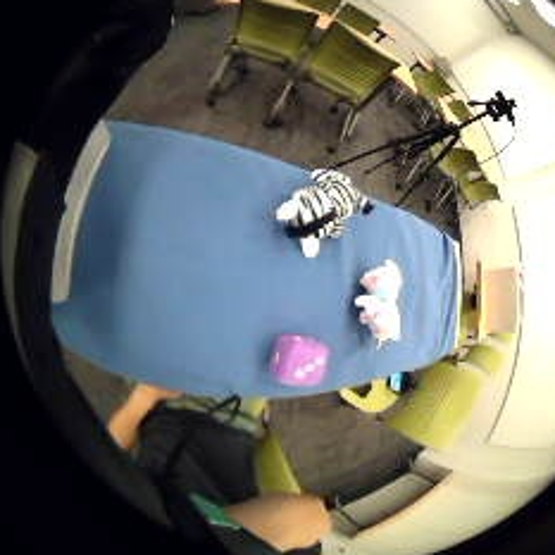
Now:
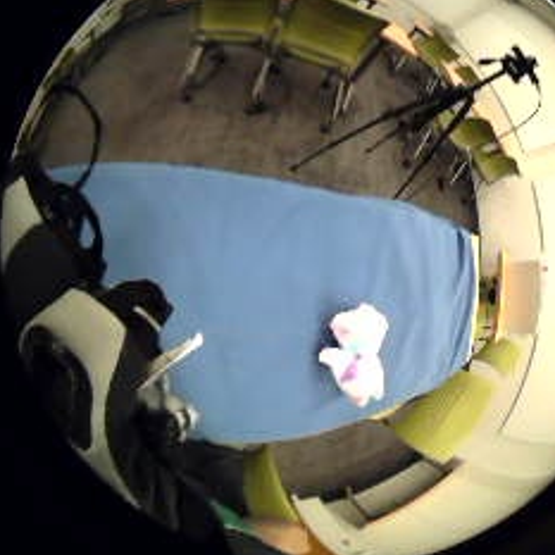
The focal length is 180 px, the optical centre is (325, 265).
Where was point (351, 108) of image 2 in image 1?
[355, 133]
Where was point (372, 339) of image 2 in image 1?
[393, 289]
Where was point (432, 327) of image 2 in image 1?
[426, 302]
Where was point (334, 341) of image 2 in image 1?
[364, 292]
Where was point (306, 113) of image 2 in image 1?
[315, 133]
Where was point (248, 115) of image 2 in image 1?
[266, 128]
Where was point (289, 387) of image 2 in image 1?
[327, 330]
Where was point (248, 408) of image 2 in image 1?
hidden
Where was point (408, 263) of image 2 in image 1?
[408, 248]
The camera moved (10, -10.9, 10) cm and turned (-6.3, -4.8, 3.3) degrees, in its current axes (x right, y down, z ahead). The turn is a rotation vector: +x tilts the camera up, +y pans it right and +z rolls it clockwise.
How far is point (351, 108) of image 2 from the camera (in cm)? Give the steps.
Match in image 1: (355, 133)
Lens distortion: too large to triangulate
Estimated depth: about 115.5 cm
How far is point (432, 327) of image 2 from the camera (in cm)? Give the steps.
Match in image 1: (426, 302)
Lens distortion: too large to triangulate
Estimated depth: about 38.2 cm
